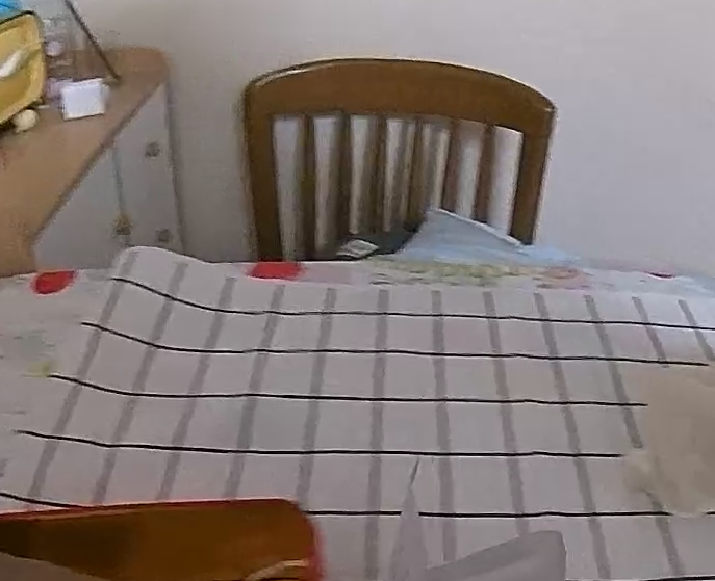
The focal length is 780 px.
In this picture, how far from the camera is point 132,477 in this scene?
417 millimetres

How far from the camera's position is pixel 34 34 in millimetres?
950

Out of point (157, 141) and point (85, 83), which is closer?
point (85, 83)

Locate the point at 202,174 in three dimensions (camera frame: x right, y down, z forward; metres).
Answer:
(-0.255, -0.196, 1.262)

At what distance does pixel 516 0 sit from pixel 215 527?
1.024 metres

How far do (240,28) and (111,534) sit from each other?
3.213 ft

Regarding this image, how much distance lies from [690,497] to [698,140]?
1.016 metres

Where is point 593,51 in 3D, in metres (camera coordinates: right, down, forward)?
(0.357, -0.394, 1.165)

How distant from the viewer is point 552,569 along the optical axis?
5.24 inches

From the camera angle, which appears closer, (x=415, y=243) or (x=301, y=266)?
(x=301, y=266)

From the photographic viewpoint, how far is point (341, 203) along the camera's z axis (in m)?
1.236

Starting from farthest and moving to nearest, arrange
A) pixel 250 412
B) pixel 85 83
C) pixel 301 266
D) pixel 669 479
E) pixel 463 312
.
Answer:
pixel 85 83, pixel 301 266, pixel 463 312, pixel 250 412, pixel 669 479

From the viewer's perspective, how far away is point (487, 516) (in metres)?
0.387

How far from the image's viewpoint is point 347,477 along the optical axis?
1.356 feet

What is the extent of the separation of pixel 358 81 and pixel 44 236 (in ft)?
1.858

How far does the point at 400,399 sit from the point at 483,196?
0.732 metres

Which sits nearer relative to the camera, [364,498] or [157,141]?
[364,498]

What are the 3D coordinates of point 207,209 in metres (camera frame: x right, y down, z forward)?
(-0.251, -0.141, 1.292)

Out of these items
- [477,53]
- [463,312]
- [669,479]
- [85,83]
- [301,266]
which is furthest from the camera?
[477,53]

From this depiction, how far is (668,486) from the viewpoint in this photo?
0.383m

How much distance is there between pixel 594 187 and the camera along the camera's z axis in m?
1.279

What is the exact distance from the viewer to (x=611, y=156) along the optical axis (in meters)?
1.252

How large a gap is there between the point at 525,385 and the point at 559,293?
122mm
